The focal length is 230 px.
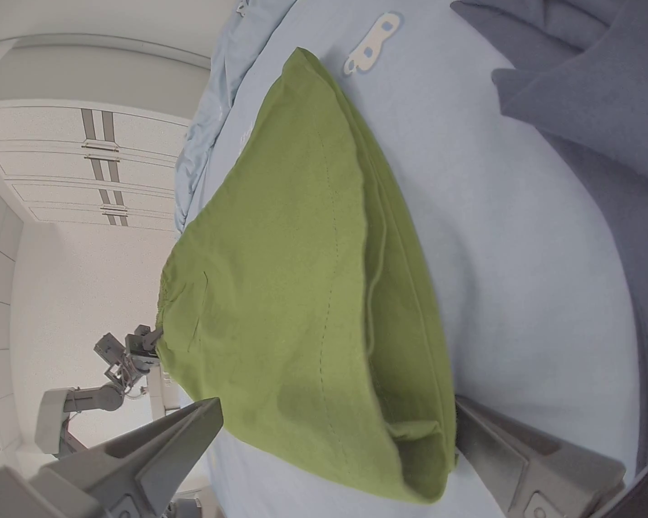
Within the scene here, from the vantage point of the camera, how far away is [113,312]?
7.570 feet

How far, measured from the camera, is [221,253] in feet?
0.72

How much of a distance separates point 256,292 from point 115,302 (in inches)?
133.56

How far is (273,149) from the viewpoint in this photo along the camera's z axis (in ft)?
0.55

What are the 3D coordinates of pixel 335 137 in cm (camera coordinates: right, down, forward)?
(0.6, -6.2, 11.4)

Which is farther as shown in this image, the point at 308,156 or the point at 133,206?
the point at 133,206

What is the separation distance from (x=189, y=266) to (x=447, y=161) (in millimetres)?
339

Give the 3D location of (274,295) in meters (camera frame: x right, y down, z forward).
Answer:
(-0.030, 0.021, 0.139)

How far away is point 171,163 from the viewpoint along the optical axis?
131.8 centimetres

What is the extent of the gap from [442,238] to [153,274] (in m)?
3.27

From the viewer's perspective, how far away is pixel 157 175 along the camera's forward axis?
1.39m

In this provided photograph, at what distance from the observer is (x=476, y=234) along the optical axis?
6.6 centimetres

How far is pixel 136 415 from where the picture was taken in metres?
2.20

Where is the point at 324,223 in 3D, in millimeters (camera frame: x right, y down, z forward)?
(0, -17, 112)

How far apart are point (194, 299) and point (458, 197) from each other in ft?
0.99

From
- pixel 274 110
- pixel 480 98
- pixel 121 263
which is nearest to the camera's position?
pixel 480 98

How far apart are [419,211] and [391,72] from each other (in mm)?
80

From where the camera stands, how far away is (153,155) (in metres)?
1.21

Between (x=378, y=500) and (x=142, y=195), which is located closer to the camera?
(x=378, y=500)

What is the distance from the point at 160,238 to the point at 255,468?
2816 millimetres

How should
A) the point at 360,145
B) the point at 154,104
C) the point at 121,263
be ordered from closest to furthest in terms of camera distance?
the point at 360,145 → the point at 154,104 → the point at 121,263

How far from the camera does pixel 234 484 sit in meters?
0.24

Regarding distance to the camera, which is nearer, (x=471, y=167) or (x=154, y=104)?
(x=471, y=167)
